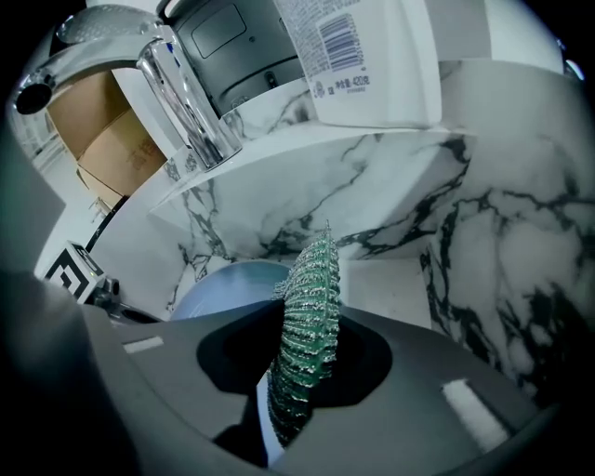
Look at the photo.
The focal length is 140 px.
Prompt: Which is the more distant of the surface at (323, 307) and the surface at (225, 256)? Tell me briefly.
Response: The surface at (225, 256), it's more distant.

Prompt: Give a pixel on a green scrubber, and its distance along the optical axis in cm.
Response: (308, 316), 6.4 cm

